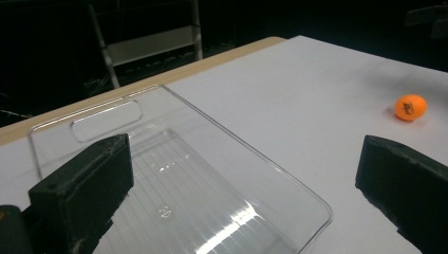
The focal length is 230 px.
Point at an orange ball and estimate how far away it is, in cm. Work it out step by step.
Location: (411, 106)
Opposite edges: (411, 94), (411, 120)
Apparent span = 120 - 94 = 26 px
Actual span ≈ 3.9 cm
Distance = focal length * actual span / apparent span = 230 * 3.9 / 26 = 34.5 cm
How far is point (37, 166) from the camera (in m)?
0.201
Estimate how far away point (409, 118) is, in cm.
35.4
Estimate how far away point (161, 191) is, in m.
0.271
